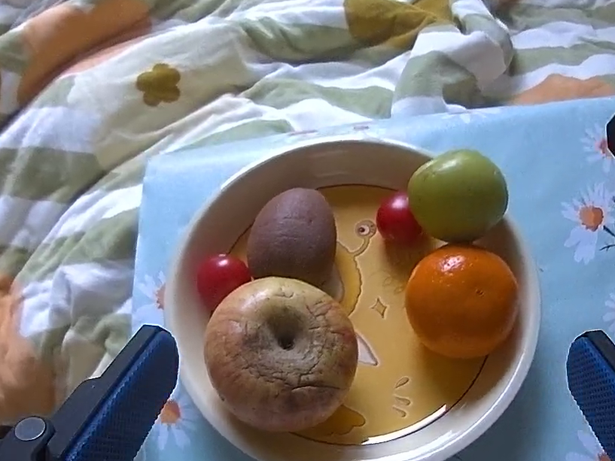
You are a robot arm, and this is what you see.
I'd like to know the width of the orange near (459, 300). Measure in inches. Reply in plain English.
The true width of the orange near (459, 300) is 2.2 inches.
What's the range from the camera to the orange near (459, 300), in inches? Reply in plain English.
In camera coordinates, the orange near (459, 300) has a depth of 8.3 inches.
